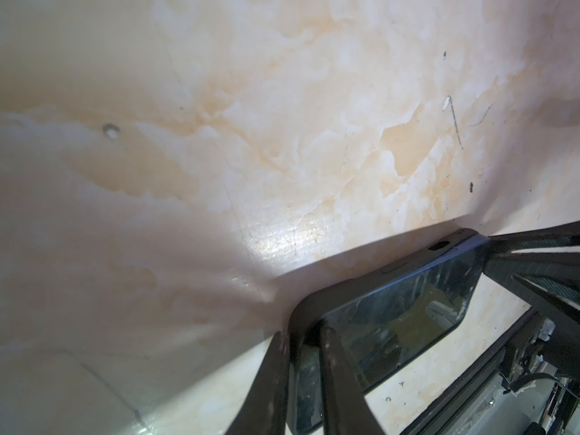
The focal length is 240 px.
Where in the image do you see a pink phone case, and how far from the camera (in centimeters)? no pink phone case in view
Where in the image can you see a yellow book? yellow book not found
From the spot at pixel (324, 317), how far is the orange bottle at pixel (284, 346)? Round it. not in frame
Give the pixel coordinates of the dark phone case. (403, 264)
